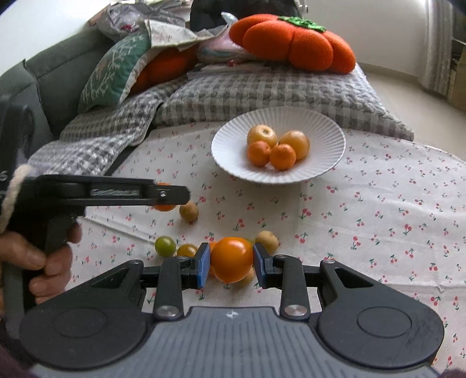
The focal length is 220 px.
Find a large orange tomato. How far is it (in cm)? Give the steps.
Position in the image: (232, 255)
Edges: (231, 237), (231, 283)
Span in pixels = 283 − 237 = 46 px
Real span ≈ 3.0 cm
Distance from the camera = focal length × real span / span in pixels = 220 × 3.0 / 46 = 14.3 cm
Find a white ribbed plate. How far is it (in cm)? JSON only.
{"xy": [326, 135], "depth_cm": 32.4}
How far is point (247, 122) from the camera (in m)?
0.391
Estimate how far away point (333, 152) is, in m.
0.287
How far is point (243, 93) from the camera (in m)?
0.438
